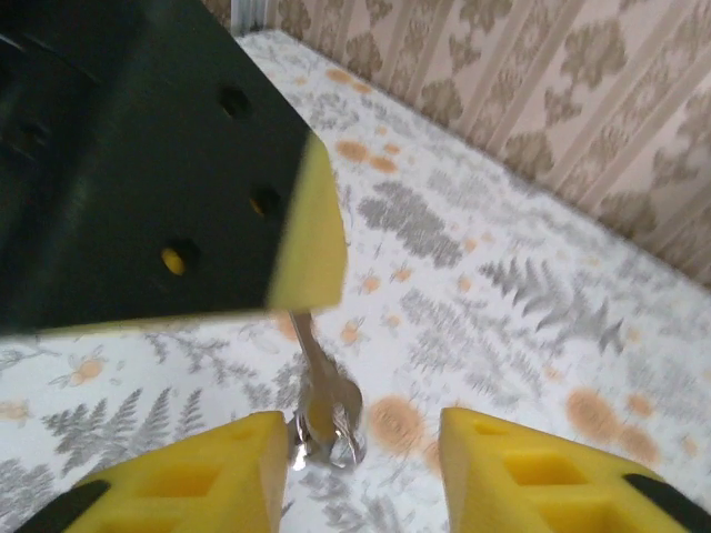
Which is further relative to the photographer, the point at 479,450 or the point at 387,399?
the point at 387,399

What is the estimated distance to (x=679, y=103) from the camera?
1.476 feet

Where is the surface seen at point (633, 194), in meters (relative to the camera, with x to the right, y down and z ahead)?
(0.332, -0.086, 0.518)

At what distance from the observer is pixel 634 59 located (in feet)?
1.488

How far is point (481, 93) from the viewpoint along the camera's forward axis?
1.863 ft

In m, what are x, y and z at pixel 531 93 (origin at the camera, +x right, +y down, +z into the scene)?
(0.213, -0.212, 0.530)

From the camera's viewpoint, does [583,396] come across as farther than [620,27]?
No

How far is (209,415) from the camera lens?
28.6 cm

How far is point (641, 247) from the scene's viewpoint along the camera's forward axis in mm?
541

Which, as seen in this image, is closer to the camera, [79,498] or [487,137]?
[79,498]

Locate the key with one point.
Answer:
[323,405]

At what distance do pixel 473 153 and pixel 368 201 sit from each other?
20.3cm

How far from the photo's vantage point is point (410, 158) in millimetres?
540

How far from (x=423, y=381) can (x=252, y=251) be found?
0.965 ft

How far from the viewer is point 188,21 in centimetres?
6.7

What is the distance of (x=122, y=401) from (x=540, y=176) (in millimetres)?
536

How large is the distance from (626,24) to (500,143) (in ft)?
0.609

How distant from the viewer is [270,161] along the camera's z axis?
0.074 meters
